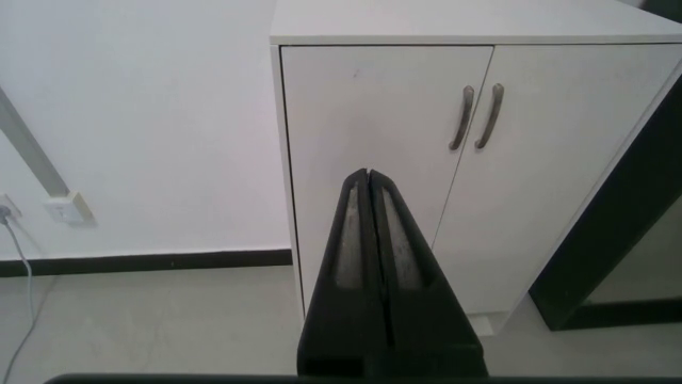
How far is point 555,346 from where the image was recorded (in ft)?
3.278

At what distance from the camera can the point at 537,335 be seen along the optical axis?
1.015m

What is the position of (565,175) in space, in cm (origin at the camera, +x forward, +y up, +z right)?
(58.0, 3.5, 37.8)

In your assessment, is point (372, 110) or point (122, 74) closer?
point (372, 110)

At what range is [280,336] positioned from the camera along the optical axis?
0.976m

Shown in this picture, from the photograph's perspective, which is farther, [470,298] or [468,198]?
[470,298]

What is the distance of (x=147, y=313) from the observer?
1010mm

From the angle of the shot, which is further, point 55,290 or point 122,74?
point 55,290

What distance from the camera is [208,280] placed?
1.085 m

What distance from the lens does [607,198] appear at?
77.5 cm

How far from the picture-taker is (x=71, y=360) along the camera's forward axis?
921mm

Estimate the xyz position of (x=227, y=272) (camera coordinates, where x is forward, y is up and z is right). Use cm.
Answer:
(110.5, -23.9, -35.1)

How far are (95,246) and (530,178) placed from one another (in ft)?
3.738

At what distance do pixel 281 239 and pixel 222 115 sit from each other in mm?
429

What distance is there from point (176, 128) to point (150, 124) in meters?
0.054

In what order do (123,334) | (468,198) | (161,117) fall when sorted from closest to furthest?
(468,198) → (161,117) → (123,334)

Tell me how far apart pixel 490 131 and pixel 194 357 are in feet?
2.972

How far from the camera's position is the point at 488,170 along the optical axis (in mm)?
559

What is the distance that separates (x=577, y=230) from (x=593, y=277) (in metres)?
0.115

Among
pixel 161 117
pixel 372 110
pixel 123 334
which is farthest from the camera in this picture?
pixel 123 334

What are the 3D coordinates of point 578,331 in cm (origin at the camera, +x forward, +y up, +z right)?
(103.6, -40.2, 71.5)

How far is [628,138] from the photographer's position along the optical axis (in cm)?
53.5

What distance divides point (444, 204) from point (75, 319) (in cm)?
106.8
